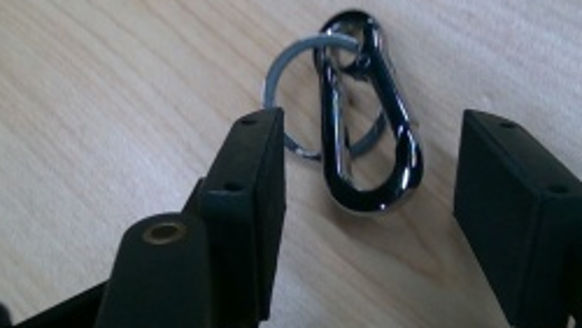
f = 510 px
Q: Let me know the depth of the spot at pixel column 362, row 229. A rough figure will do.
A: Approx. 117 millimeters.
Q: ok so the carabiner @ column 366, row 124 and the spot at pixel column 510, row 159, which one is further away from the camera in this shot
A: The carabiner @ column 366, row 124.
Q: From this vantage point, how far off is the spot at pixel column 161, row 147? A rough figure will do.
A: Approx. 132 millimeters.
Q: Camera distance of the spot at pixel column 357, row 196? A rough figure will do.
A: Approx. 115 millimeters.
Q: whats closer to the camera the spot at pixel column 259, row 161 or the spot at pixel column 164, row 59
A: The spot at pixel column 259, row 161.
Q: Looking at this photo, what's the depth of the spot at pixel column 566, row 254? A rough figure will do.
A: Approx. 69 millimeters.
